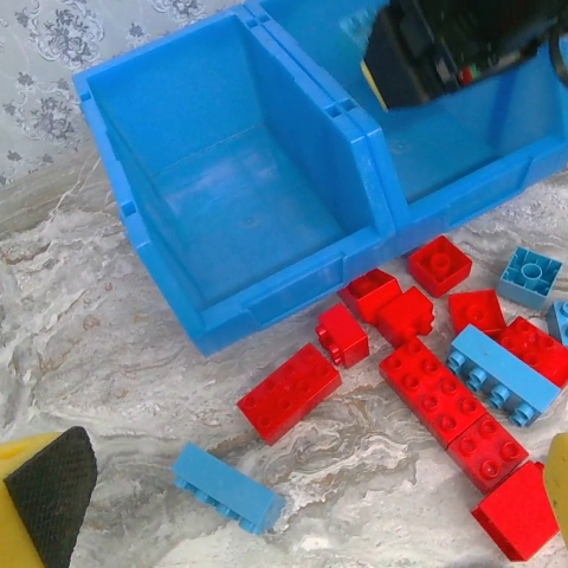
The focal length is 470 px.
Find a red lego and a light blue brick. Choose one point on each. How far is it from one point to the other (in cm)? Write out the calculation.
Red lego: pixel (305, 379), depth ≈ 30.3 cm
Light blue brick: pixel (243, 499), depth ≈ 25.9 cm
Difference in the image plane ≈ 6.9 cm
Depth difference = 30.3 - 25.9 = 4.4 cm
Straight-line distance = √(difference in the image plane² + depth difference²) = √(6.9² + 4.4²) = 8.2 cm
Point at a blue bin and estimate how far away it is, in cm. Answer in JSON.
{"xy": [266, 180], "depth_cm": 42.5}
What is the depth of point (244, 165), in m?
0.440
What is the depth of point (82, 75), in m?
0.366
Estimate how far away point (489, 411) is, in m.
0.293
